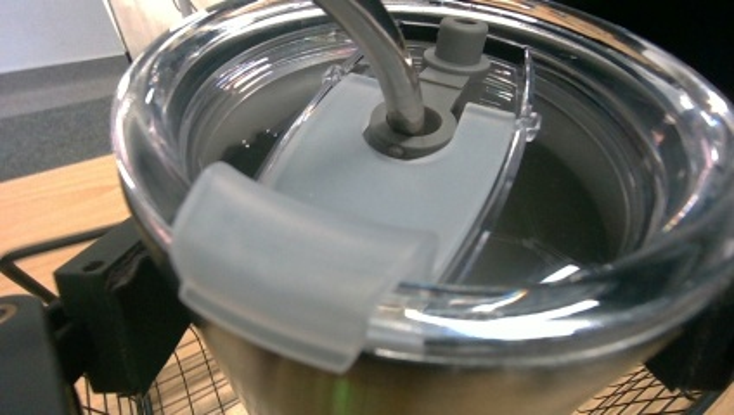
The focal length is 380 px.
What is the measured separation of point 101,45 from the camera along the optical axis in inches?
53.20

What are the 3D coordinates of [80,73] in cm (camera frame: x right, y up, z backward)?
(-104.1, 48.8, -135.3)

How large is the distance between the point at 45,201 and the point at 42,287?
201 millimetres

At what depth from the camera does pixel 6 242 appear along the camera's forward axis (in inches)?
9.76

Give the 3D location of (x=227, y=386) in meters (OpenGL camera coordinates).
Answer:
(-0.076, -0.097, -0.203)

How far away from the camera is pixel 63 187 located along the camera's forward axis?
0.28 meters

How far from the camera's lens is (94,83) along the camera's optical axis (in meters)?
1.39

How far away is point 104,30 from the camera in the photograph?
4.358 ft

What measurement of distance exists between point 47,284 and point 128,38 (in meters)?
1.75

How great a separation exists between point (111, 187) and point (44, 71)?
4.727ft

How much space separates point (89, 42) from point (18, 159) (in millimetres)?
492

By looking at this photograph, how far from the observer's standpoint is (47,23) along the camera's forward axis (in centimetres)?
122.5

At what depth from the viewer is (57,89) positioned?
1.35 m

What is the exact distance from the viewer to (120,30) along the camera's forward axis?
1.60 metres

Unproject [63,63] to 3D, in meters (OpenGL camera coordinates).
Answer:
(-1.070, 0.510, -1.312)

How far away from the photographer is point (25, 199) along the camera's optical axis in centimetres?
27.1
